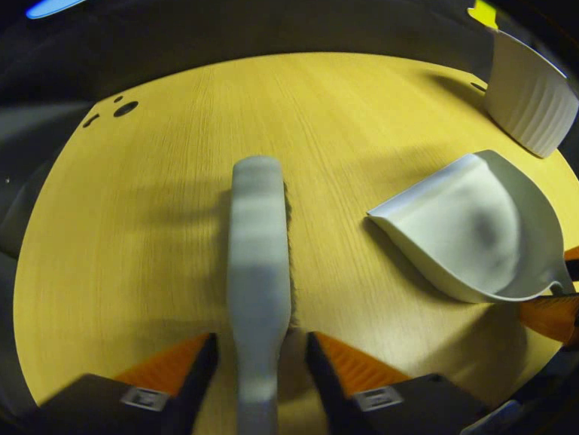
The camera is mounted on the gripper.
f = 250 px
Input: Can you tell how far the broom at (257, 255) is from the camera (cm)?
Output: 13.4 centimeters
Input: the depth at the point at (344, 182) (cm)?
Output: 21.2 centimeters
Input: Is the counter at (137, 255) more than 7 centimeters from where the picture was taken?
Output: Yes
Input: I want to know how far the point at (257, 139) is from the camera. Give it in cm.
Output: 24.4 centimeters
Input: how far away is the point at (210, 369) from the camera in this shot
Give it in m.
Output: 0.107 meters
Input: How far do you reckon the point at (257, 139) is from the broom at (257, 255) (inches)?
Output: 6.4 inches
